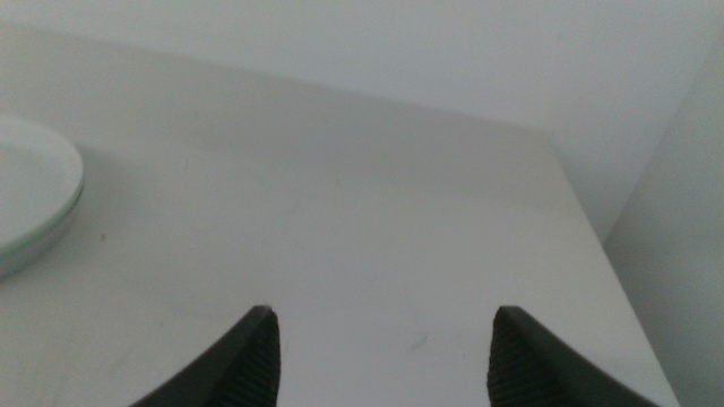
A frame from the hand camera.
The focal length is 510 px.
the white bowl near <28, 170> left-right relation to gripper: Left.
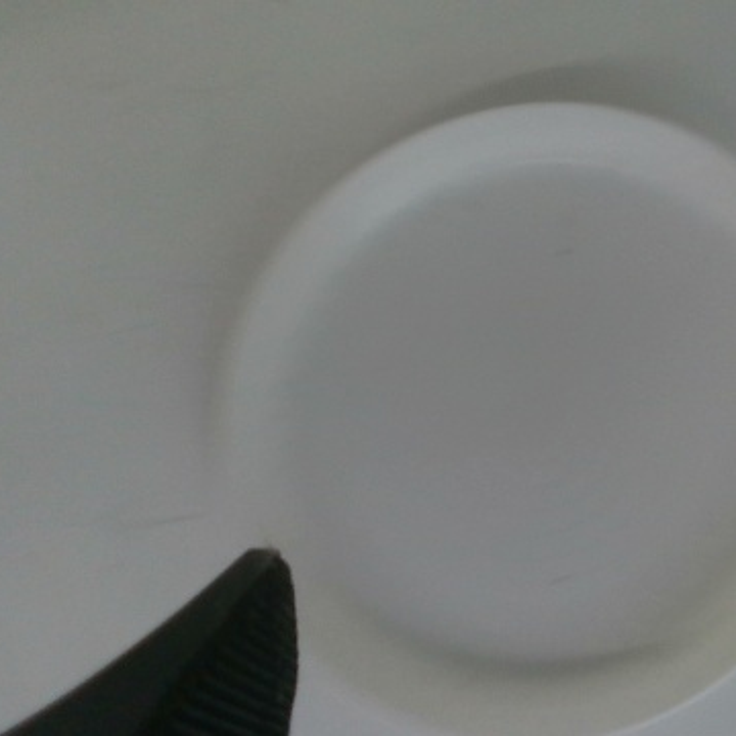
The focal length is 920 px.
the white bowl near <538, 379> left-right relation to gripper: Right.
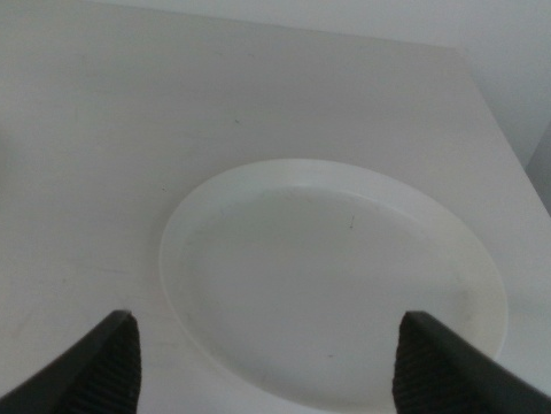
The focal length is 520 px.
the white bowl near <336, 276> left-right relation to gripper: Right.
